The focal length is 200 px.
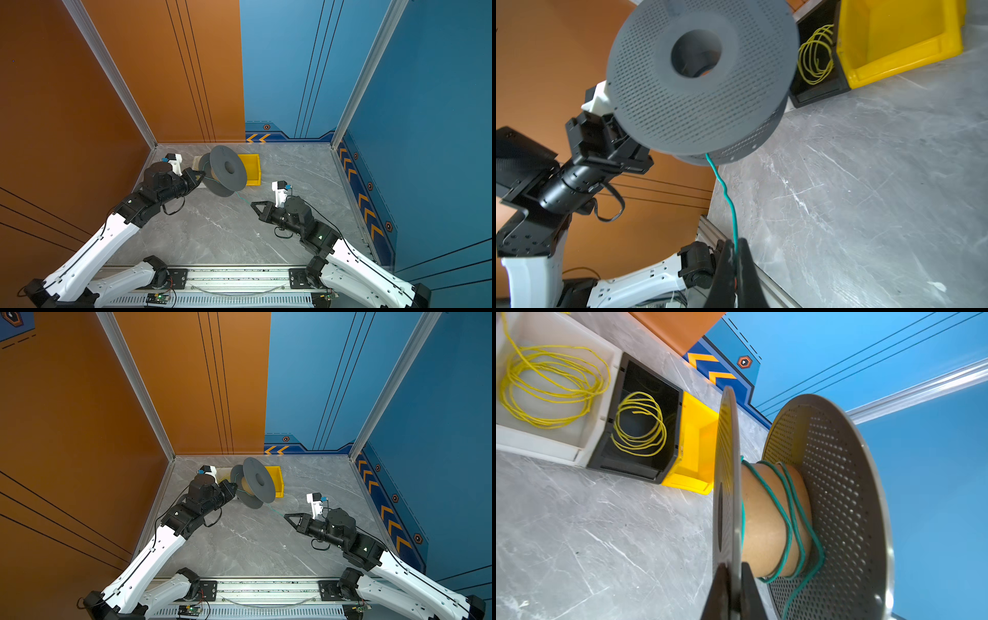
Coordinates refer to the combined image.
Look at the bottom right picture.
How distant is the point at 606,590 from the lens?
0.296 m

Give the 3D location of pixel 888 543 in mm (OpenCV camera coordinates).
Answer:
(60, 30, 85)

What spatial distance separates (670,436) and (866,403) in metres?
0.747

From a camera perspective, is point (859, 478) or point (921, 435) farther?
point (921, 435)

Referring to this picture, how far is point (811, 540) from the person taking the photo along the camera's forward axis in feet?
0.444

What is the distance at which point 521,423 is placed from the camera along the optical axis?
0.254 meters

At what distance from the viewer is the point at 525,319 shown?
24.0cm

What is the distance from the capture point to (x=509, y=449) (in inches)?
8.78

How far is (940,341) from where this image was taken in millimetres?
550

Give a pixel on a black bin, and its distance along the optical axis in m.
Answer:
(641, 471), 0.338 m

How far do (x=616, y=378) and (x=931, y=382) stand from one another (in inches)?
35.38

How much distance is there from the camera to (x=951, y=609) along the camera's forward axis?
0.544m

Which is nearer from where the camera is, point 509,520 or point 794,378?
point 509,520

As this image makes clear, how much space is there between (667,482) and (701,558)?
0.605 feet

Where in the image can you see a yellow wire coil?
(550, 378)

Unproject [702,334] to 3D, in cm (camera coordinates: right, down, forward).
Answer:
(-10.6, -32.5, 51.2)

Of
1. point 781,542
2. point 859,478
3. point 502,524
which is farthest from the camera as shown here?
point 502,524

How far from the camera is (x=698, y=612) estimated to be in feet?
1.353

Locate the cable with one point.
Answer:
[790,522]

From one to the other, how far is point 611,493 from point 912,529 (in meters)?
0.808
